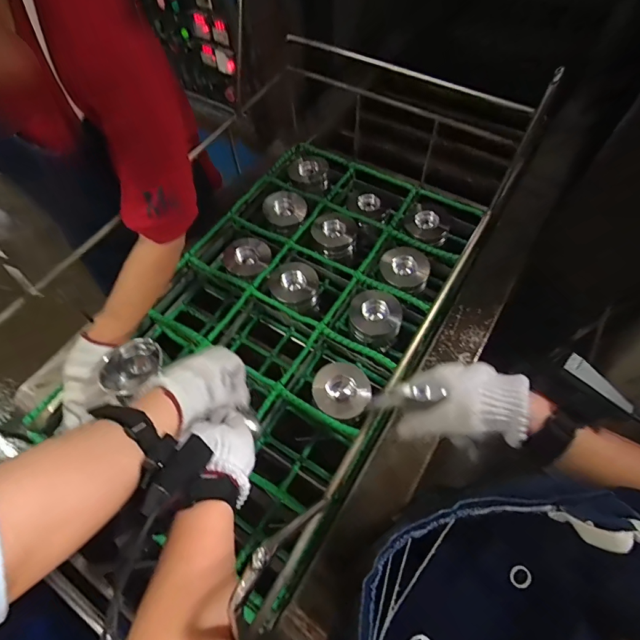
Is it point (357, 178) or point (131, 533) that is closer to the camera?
point (131, 533)

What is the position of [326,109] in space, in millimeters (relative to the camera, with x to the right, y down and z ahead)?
(18, -570, 1071)

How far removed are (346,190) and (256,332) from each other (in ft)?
1.370

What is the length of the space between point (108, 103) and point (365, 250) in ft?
1.744

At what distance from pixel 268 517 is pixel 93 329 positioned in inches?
15.83

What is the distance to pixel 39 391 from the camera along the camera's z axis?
734mm

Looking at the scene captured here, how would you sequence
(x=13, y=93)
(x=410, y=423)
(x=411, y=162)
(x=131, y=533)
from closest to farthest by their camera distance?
1. (x=131, y=533)
2. (x=410, y=423)
3. (x=13, y=93)
4. (x=411, y=162)

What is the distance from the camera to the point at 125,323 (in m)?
0.606

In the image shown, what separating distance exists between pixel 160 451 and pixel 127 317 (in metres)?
0.333

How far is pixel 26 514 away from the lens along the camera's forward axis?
0.831 feet

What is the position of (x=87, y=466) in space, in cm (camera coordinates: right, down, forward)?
(-17.1, 10.8, 29.1)

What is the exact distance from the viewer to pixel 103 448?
0.306 m

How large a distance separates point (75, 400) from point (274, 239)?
44.9 cm

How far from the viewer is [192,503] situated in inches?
13.54

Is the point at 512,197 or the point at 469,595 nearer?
the point at 469,595

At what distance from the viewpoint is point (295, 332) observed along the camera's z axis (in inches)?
30.88

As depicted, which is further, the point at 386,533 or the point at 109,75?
the point at 386,533

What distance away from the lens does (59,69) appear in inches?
18.39

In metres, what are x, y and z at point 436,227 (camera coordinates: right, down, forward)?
(0.251, -0.201, 0.856)

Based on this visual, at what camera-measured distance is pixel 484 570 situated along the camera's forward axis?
9.22 inches

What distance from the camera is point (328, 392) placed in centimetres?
65.1

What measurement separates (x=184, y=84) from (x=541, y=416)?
131.1cm

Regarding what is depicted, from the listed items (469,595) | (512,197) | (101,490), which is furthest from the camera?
(512,197)
